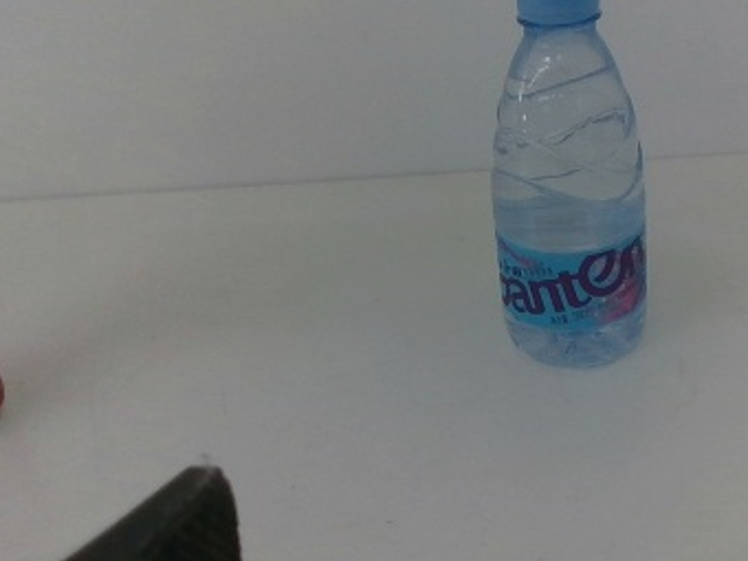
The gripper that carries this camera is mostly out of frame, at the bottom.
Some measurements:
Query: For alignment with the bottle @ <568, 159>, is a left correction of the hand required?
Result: no
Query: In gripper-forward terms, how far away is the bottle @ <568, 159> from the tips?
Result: For the fingertips to be even with the bottle @ <568, 159>, the arm must advance 11.1 in.
